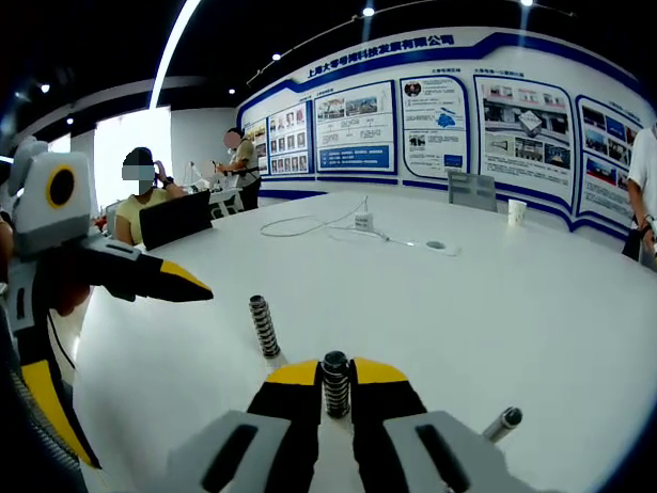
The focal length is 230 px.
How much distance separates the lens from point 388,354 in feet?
0.555

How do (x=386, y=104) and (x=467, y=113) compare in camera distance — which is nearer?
(x=467, y=113)

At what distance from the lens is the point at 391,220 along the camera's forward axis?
0.589 m

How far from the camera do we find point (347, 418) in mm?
115

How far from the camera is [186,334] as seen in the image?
0.192 metres

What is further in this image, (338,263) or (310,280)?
(338,263)

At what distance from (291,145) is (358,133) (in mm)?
1243

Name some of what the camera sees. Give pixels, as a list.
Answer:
- bare metal pin [503,423]

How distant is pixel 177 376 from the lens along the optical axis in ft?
0.453

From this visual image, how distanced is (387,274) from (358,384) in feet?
0.773

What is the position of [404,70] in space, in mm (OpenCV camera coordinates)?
(743, -1805, 1672)

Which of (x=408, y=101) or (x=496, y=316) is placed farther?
(x=408, y=101)

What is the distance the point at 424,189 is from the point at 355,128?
42.12 inches

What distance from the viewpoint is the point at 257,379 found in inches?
5.83

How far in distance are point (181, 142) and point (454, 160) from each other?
4.559 meters

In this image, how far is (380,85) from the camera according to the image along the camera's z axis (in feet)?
6.275

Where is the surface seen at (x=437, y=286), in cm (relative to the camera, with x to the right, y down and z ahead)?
(14.1, 5.1, 26.5)

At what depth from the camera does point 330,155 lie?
2.701 meters
